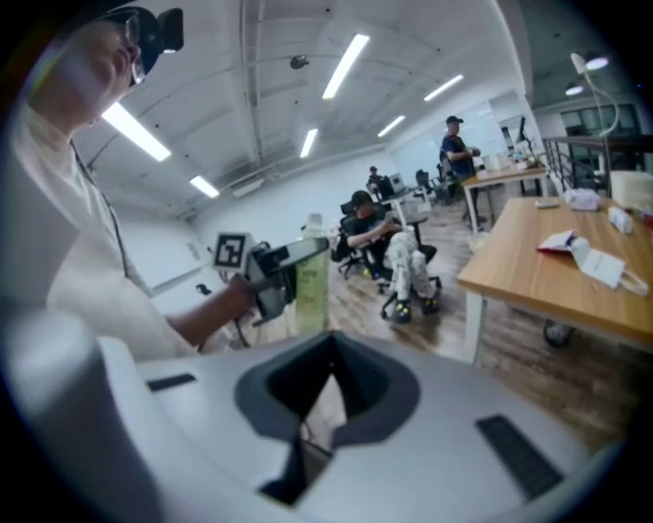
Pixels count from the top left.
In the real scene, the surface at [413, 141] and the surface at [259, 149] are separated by 5.03 metres, point to point.
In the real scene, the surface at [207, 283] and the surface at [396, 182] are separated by 5.36 metres, point to point.
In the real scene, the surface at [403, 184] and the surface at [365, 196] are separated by 2.69 metres, point to point.
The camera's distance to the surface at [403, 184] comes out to 3.26 metres.
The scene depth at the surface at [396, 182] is 3.21 metres.
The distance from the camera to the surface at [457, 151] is 1.51 metres.
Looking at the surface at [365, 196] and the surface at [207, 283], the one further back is the surface at [207, 283].
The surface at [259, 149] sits 3.34 metres from the camera.
